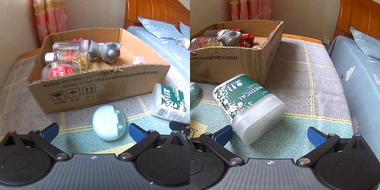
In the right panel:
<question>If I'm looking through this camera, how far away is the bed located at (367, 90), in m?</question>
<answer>Approx. 0.511 m</answer>
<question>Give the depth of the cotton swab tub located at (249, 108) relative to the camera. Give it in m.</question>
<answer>Approx. 0.119 m</answer>
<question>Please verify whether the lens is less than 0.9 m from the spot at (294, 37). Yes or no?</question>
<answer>Yes</answer>
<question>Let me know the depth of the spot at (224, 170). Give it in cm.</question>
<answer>Approx. 4.2 cm</answer>
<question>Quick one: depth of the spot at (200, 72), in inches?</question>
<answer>Approx. 6.8 in</answer>
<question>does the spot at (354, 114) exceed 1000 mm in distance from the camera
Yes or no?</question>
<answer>No</answer>
